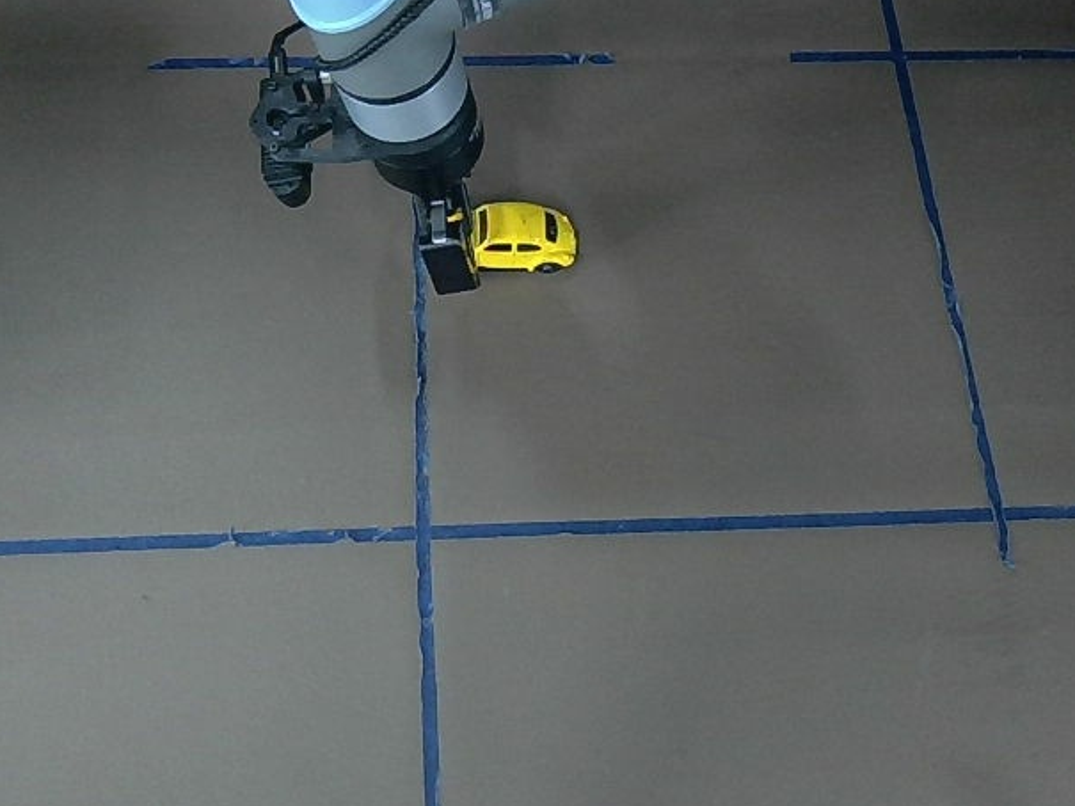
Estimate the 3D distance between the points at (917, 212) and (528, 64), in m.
0.332
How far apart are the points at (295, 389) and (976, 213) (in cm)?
54.2
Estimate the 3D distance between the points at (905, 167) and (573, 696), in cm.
49.8
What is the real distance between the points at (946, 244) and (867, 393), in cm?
15.1
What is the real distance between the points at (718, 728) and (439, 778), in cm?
18.1
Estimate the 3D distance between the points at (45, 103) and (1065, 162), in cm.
81.0
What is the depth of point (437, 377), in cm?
88.0
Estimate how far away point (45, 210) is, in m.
0.922
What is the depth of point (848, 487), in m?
0.856
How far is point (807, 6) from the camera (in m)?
1.037
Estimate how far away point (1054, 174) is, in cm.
97.4
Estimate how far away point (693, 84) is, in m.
1.002
